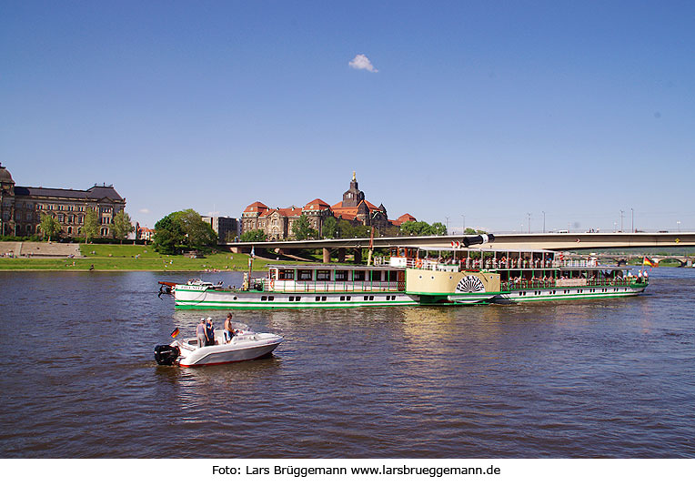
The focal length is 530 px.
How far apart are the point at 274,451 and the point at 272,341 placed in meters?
12.1

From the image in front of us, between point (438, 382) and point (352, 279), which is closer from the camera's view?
point (438, 382)

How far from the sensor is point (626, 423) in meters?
20.0

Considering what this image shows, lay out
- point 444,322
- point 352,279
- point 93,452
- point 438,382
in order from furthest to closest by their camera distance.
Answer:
point 352,279, point 444,322, point 438,382, point 93,452

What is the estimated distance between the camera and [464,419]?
1992 centimetres

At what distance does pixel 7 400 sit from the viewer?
21.0 meters

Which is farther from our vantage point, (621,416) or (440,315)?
(440,315)

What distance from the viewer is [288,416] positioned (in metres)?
19.8

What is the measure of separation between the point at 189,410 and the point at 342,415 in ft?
19.4

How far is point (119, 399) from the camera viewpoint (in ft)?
70.9

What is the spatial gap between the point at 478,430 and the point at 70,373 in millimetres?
18929

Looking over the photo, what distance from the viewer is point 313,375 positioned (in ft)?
84.3

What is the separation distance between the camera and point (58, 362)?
89.5 ft

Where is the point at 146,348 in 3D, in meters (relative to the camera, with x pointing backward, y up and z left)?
(-31.64, -6.26, 11.94)

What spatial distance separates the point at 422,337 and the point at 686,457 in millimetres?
20381

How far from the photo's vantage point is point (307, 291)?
5172 centimetres

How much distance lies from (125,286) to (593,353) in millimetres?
61359

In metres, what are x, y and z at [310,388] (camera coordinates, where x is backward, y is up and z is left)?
(-23.52, -6.42, 1.63)

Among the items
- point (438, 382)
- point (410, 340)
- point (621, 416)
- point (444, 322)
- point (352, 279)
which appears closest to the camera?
point (621, 416)

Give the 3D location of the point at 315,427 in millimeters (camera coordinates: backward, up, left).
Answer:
(-18688, -6479, 1136)

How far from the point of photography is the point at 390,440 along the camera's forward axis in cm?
1761

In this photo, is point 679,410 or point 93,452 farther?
point 679,410

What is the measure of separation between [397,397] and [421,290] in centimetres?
3223
